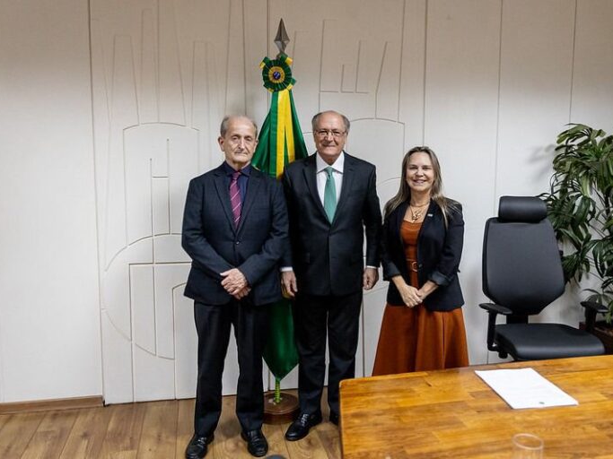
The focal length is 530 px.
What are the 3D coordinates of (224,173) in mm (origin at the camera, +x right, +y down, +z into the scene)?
(-401, -275, 2607)

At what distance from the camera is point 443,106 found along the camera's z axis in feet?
11.2

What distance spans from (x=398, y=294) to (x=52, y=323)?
77.8 inches

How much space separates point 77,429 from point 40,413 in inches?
14.3

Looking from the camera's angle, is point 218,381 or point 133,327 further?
point 133,327

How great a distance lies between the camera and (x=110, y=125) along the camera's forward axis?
2.99 metres

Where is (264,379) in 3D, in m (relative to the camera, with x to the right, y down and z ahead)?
(-0.26, 0.93, 3.31)

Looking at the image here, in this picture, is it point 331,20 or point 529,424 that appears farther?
point 331,20

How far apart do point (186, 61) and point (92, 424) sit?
6.89ft

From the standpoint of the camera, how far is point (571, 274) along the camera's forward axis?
3.43 metres

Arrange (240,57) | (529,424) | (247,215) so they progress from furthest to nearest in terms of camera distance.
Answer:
(240,57), (247,215), (529,424)

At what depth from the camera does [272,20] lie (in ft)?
10.2

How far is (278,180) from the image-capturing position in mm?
2792

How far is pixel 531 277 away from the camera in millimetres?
3008

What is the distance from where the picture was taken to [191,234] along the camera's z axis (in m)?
2.53

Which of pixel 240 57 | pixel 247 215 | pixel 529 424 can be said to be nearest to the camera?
pixel 529 424

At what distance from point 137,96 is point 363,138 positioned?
4.45ft

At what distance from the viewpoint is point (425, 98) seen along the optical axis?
3.37m

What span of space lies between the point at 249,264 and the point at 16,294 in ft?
4.84

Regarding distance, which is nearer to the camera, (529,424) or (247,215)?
(529,424)

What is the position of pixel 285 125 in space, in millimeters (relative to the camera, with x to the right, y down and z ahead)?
(-113, -568, 2893)

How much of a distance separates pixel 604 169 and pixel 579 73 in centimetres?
78

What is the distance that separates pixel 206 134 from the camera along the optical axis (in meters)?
3.10
